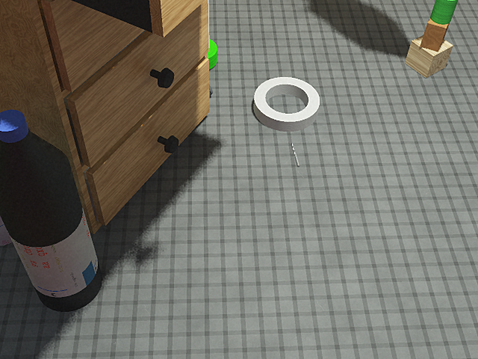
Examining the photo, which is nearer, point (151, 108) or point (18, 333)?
point (18, 333)

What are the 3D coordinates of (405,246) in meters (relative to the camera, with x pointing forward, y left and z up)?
(0.866, -0.244, -0.098)

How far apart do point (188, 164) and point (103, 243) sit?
193 millimetres

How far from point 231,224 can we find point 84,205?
217mm

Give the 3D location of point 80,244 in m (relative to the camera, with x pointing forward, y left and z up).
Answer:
(0.705, 0.190, -0.077)

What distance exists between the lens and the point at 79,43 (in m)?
0.638

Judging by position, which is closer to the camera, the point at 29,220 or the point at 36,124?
the point at 29,220

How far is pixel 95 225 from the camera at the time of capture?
33.72 inches

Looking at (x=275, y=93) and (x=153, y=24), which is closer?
(x=153, y=24)

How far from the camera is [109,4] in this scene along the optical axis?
532mm

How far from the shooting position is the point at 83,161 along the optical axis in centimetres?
76.1

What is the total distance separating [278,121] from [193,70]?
0.176 metres

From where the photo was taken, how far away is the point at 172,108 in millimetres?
893

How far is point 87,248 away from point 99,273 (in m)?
0.080

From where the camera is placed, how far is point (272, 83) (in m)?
1.054

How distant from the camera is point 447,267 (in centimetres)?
84.5

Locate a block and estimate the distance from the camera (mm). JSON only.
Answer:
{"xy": [434, 35], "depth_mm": 1056}

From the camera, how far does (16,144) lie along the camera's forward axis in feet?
1.901
